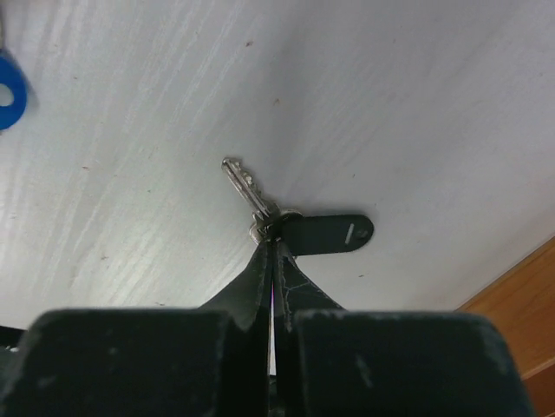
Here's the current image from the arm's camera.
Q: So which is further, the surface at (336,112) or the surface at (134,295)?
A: The surface at (134,295).
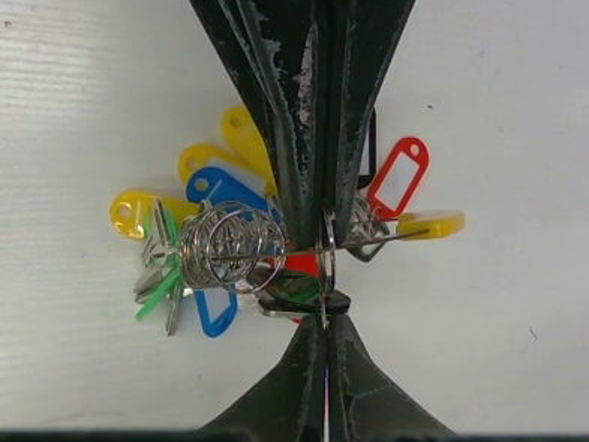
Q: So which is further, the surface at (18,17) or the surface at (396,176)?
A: The surface at (396,176).
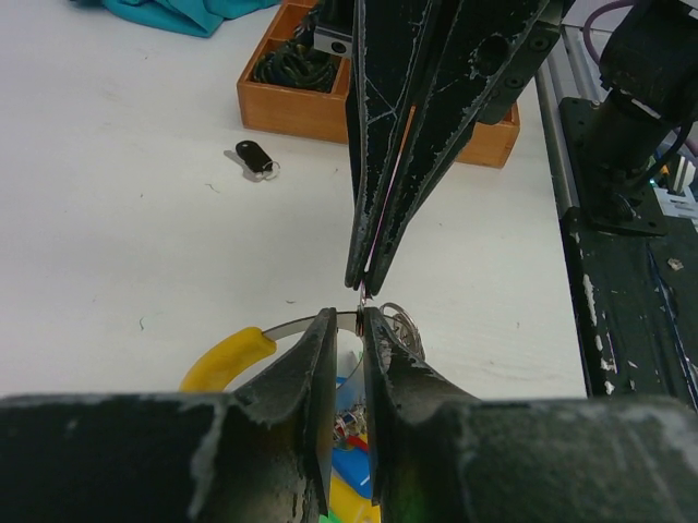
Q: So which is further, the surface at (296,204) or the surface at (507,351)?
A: The surface at (296,204).
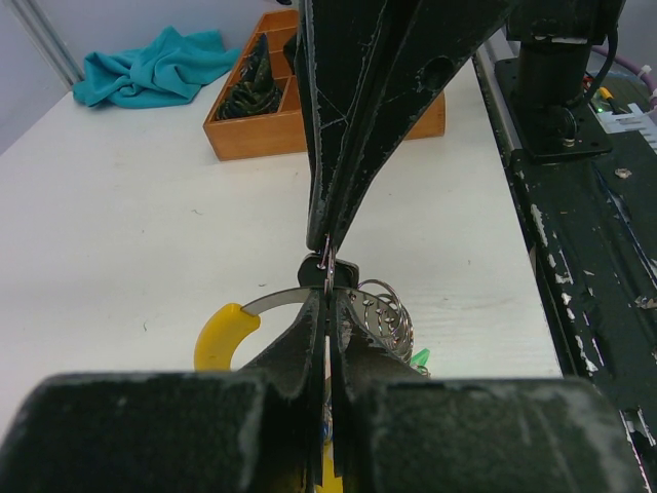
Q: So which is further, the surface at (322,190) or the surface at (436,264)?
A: The surface at (436,264).
